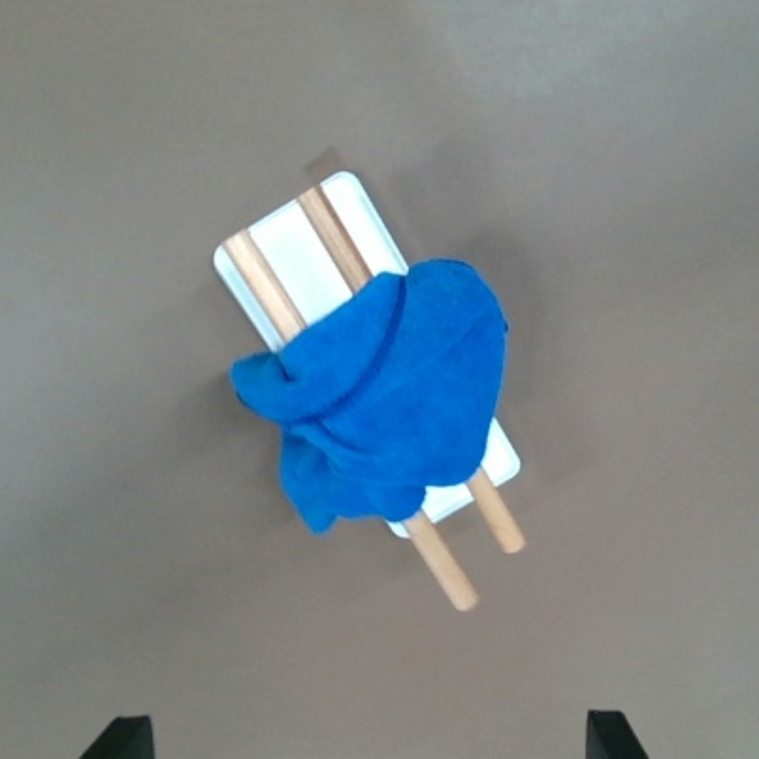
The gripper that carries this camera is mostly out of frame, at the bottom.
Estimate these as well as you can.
Query: would 79 cm of forward travel leave the gripper short of the rack at (x=358, y=209)
a. No
b. Yes
Result: a. No
Query: Which direction, left or right, aligns the end effector with the rack at (x=358, y=209)?
a. right
b. left
Result: b. left
Query: whats the distance gripper tips -> the towel at (x=387, y=392)
a. 44.4 cm
b. 62.8 cm
c. 22.1 cm
d. 31.3 cm
Result: c. 22.1 cm
Query: up or down in the picture so the gripper points at the rack at (x=358, y=209)
a. down
b. up
Result: b. up
